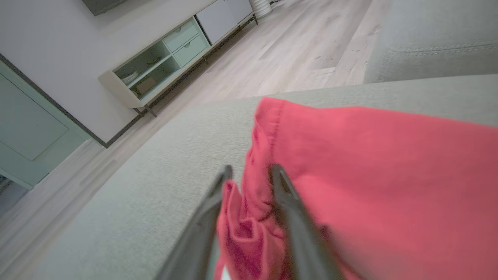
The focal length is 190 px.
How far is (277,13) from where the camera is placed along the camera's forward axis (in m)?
2.486

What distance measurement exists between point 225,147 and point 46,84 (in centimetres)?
204.8

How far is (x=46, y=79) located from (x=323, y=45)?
6.874 ft

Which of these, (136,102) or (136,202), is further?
(136,102)

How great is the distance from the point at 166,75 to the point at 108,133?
31.84 inches

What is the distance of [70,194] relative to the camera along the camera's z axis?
1526mm

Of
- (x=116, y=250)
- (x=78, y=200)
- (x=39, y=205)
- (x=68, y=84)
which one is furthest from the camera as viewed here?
(x=39, y=205)

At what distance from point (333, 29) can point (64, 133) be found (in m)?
2.760

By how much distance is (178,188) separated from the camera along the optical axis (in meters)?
0.235

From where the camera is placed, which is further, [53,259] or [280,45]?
[280,45]

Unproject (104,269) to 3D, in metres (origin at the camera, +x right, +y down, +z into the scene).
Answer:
(-0.161, 0.126, 0.205)

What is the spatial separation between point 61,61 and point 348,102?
2173 mm

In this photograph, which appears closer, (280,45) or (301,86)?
(301,86)

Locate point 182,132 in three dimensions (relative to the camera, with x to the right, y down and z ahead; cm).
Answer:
(-12.8, -4.3, 36.2)

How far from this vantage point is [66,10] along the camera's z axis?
1.415 metres

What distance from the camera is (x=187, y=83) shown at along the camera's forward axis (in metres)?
2.102

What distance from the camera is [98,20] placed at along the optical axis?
5.155 ft

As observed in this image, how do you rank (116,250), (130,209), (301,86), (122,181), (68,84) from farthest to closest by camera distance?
(68,84)
(301,86)
(122,181)
(130,209)
(116,250)

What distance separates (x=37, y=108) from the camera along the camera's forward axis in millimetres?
1779

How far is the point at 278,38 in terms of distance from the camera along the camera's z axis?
1745 mm

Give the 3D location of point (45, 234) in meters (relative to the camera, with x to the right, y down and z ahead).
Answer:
(-1.438, 0.554, 1.270)

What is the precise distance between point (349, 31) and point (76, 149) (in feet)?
9.448

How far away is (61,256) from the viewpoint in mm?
272
